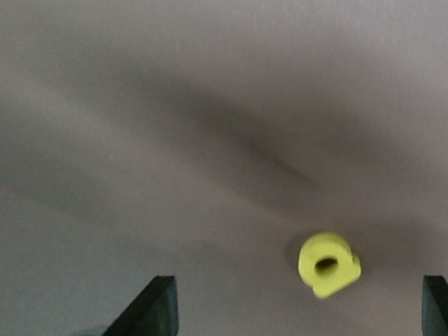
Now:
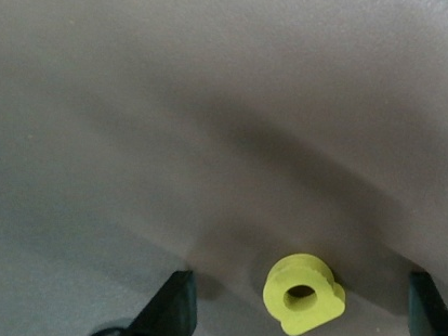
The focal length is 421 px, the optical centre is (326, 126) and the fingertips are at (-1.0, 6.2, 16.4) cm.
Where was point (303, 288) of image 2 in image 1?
[329, 260]
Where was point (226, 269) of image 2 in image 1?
[264, 246]
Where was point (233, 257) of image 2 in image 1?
[268, 237]
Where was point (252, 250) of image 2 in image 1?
[284, 230]
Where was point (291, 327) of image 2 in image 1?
[320, 291]
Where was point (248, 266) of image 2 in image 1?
[284, 244]
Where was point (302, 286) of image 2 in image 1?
[328, 258]
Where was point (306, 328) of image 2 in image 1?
[332, 291]
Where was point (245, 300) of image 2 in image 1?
[282, 271]
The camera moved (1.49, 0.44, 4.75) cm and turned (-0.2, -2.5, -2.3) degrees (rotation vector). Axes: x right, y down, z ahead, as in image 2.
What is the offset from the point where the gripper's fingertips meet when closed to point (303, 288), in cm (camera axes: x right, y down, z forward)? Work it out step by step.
Same point in image 1: (329, 260)
Lens distortion: small
With the camera's turn undone = (329, 260) rotated by (0.2, 2.5, 2.3) degrees = (342, 259)
Shift in x = 342 - 303 = 39 px
Pixels from centre = 342 - 326 = 16 px
Depth = (focal length * move right - pixels from centre * move ahead) / shift = (421 * 1.49 - 16 * 4.75) / 39 = (627.29 - 76) / 39 = 551.29 / 39 = 14.1 cm
Right of the camera = (x - centre x) * depth / focal length = (303 - 326) * 14.1 / 421 = -0.8 cm
Down from the camera = (y - centre y) * depth / focal length = (288 - 126) * 14.1 / 421 = 5.4 cm
From the fingertips = (right, down, depth) - fingertips = (-0.8, 5.4, 14.1) - (-1.0, 6.2, 16.4) = (0.2, -0.8, -2.3) cm
Would closing now pinch that exact spot? yes
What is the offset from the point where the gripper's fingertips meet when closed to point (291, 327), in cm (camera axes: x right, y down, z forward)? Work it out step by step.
Same point in image 1: (320, 291)
Lens distortion: small
With the camera's turn undone = (320, 291) rotated by (0.2, 2.5, 2.3) degrees = (332, 289)
Shift in x = 332 - 291 = 41 px
Pixels from centre = 332 - 326 = 6 px
Depth = (focal length * move right - pixels from centre * move ahead) / shift = (421 * 1.49 - 6 * 4.75) / 41 = (627.29 - 28.5) / 41 = 598.79 / 41 = 14.6 cm
Right of the camera = (x - centre x) * depth / focal length = (291 - 326) * 14.6 / 421 = -1.2 cm
Down from the camera = (y - centre y) * depth / focal length = (327 - 126) * 14.6 / 421 = 7.0 cm
From the fingertips = (right, down, depth) - fingertips = (-1.2, 7.0, 14.6) - (-1.0, 6.2, 16.4) = (-0.2, 0.8, -1.8) cm
Would closing now pinch that exact spot? yes
